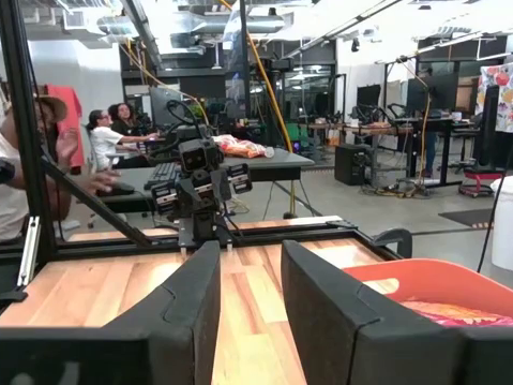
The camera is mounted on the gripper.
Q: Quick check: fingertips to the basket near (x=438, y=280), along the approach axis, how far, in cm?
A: 26.7 centimeters
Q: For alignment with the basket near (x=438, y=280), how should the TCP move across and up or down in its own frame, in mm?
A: right 258 millimeters / down 195 millimeters
